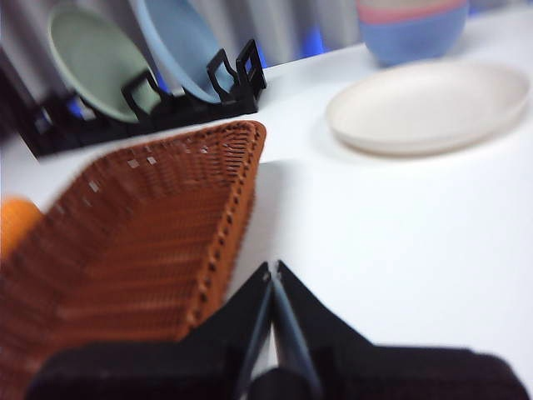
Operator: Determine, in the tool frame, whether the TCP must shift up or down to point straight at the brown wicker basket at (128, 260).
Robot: down
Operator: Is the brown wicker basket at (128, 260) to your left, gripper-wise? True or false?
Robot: true
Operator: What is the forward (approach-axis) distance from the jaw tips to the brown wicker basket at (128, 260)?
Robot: 19.1 cm
